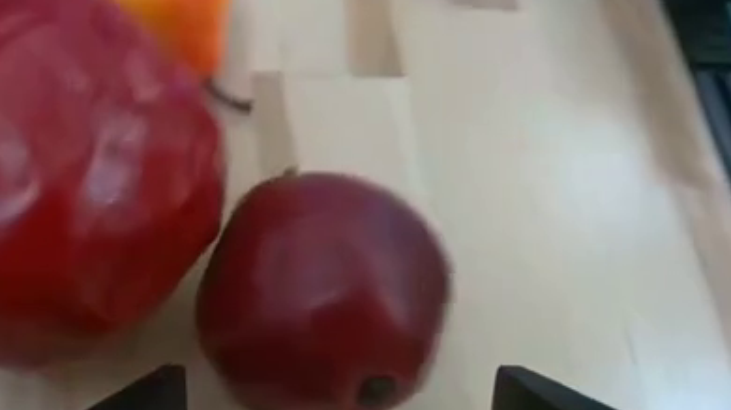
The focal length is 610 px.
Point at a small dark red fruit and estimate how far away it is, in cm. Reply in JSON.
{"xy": [321, 300], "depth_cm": 9.3}
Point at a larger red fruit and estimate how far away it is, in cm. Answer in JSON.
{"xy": [14, 158], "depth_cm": 8.0}
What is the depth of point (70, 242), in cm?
8.3
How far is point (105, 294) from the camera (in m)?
0.09
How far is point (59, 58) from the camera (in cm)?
8.7
